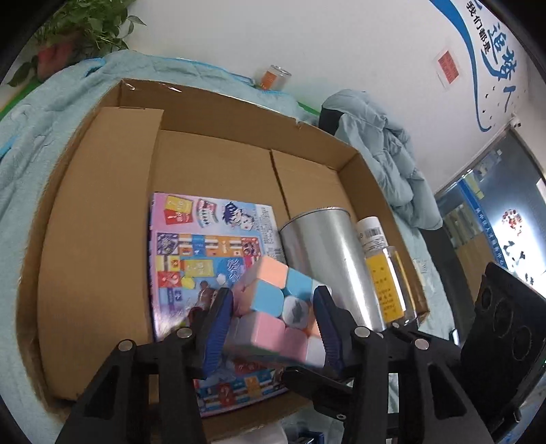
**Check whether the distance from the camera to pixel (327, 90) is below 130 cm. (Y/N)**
Y

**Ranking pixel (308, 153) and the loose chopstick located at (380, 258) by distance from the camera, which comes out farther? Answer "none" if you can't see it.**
none

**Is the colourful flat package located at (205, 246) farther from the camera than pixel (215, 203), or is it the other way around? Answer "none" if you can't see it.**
pixel (215, 203)

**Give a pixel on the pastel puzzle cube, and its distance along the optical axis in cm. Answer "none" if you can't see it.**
(280, 307), 10 cm

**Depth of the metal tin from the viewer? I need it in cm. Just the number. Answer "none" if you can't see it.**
21

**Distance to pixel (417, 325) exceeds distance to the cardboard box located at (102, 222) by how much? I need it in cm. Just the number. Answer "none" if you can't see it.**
10

